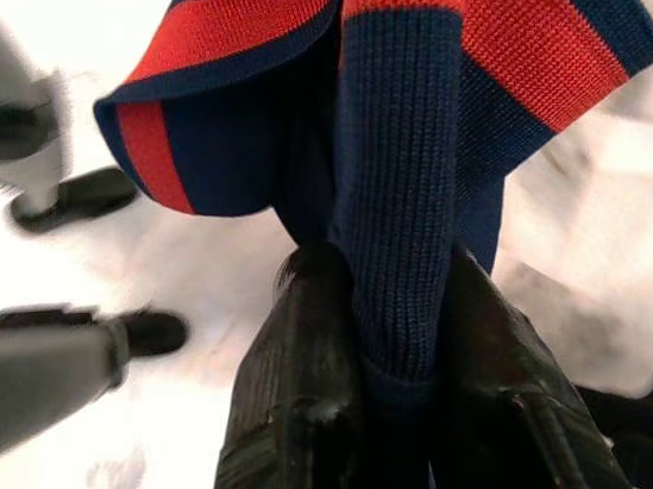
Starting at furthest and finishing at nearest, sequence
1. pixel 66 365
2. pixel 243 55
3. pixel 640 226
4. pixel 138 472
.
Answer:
1. pixel 640 226
2. pixel 138 472
3. pixel 66 365
4. pixel 243 55

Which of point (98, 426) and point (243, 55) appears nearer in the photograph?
point (243, 55)

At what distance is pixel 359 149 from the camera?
0.062 m

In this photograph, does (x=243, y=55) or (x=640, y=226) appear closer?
(x=243, y=55)

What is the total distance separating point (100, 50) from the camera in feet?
2.508

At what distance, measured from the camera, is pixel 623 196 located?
0.858 meters

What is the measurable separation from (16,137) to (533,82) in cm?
44.5

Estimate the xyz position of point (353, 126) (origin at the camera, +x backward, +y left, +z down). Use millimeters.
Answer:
(-62, -4, -15)

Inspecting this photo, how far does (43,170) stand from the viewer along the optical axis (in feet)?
1.584

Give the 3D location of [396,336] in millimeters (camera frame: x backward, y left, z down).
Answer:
(-62, -9, 12)

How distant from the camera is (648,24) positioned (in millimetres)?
74

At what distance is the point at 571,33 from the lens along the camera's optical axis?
74 millimetres

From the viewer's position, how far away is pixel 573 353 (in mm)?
804

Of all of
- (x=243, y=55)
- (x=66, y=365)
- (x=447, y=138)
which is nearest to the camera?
(x=447, y=138)

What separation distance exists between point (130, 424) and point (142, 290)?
0.190 m

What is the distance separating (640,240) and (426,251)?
0.966 m

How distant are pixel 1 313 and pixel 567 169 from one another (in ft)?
2.813

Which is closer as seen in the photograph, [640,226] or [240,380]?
[240,380]

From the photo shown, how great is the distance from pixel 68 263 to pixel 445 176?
75.3 cm

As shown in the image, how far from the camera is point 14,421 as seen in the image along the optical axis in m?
0.291

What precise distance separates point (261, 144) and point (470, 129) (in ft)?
0.223

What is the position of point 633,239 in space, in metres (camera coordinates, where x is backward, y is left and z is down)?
(-0.849, -0.554, -0.009)

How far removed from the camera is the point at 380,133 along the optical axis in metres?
0.060
